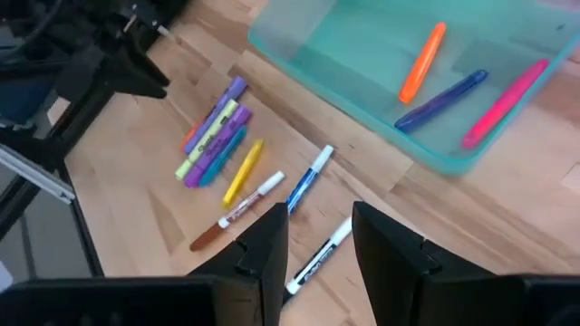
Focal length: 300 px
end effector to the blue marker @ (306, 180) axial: 7 inches.
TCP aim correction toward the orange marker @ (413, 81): Right: 4 inches and up: 1 inch.
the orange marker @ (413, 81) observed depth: 11 inches.
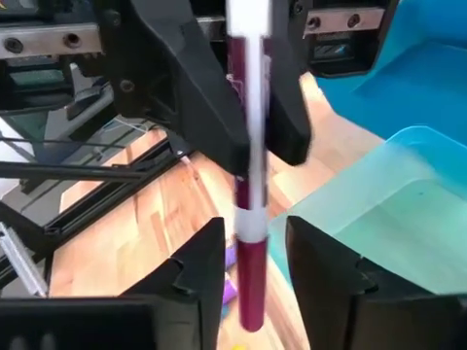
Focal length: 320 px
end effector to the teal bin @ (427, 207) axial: 7 inches.
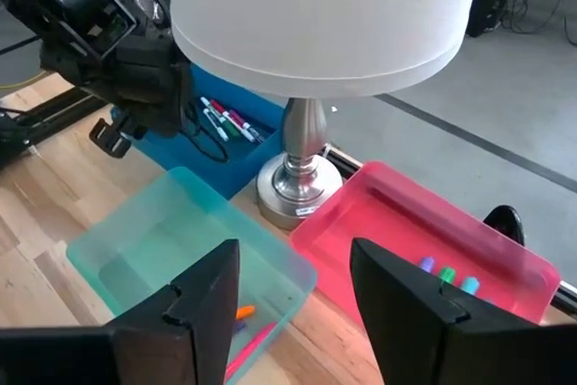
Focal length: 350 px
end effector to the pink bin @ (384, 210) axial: 15 inches.
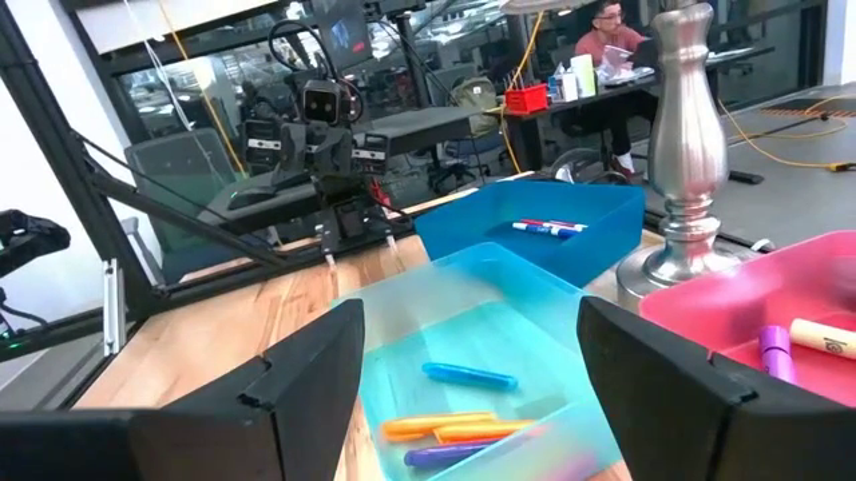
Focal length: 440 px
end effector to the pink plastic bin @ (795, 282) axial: 8 inches.
